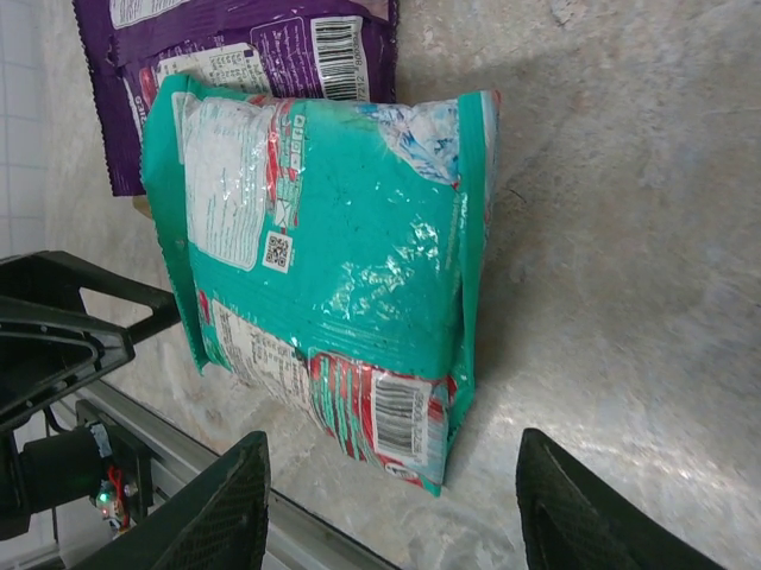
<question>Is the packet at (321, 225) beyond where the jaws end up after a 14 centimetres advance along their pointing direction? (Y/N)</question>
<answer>N</answer>
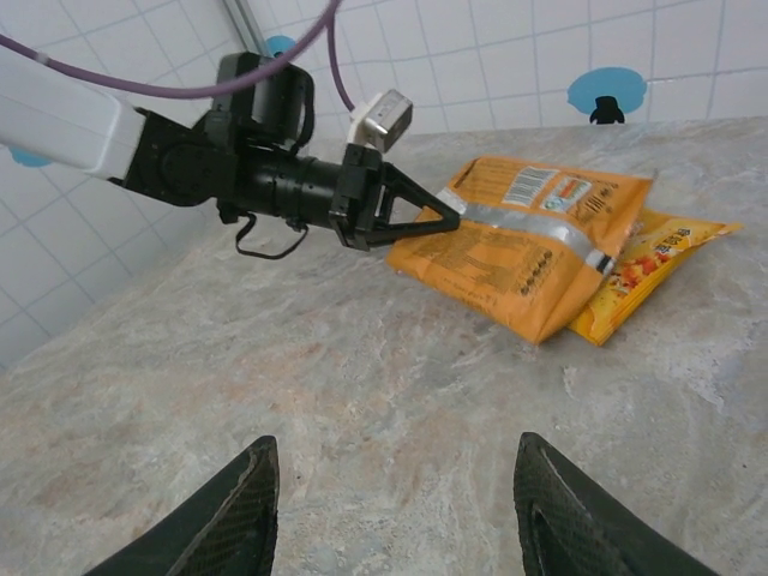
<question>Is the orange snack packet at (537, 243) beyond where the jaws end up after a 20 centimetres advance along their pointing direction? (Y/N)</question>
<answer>Y</answer>
